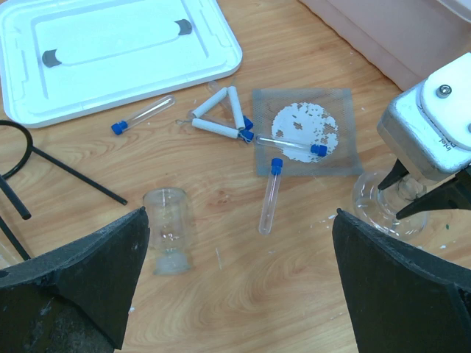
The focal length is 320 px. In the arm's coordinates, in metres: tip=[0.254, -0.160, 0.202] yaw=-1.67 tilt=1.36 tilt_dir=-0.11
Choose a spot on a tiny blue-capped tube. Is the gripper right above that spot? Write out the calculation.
Tiny blue-capped tube: at (265, 226)
Going straight down, the gripper lands at: (231, 281)
Offset right in the picture ≈ 0.034 m
Offset up in the picture ≈ 0.058 m
Picture right, in the arm's axes = (cos(yaw), sin(yaw)) = (cos(-1.67), sin(-1.67)) = (-0.099, -0.995)
Picture up, in the arm's axes = (-sin(yaw), cos(yaw)) = (0.995, -0.099)
Move = offset right × picture right + offset up × picture up = 0.034 × (-0.099, -0.995) + 0.058 × (0.995, -0.099) = (0.054, -0.040) m
Goal = tip + move = (0.254, -0.160) + (0.054, -0.040) = (0.308, -0.200) m
Length of the move = √(0.054² + (-0.040)²) = 0.067 m
Lined up (within 0.02 m)? 0.067 ≥ 0.02, so no
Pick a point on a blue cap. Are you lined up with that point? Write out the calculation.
Blue cap: at (120, 126)
Going straight down, the gripper lands at: (231, 281)
Offset right in the picture ≈ -0.135 m
Offset up in the picture ≈ 0.171 m
Picture right, in the arm's axes = (cos(yaw), sin(yaw)) = (cos(-1.67), sin(-1.67)) = (-0.099, -0.995)
Picture up, in the arm's axes = (-sin(yaw), cos(yaw)) = (0.995, -0.099)
Move = offset right × picture right + offset up × picture up = -0.135 × (-0.099, -0.995) + 0.171 × (0.995, -0.099) = (0.184, 0.117) m
Goal = tip + move = (0.254, -0.160) + (0.184, 0.117) = (0.438, -0.043) m
Length of the move = √(0.184² + 0.117²) = 0.218 m
Lined up (within 0.02 m)? 0.218 ≥ 0.02, so no
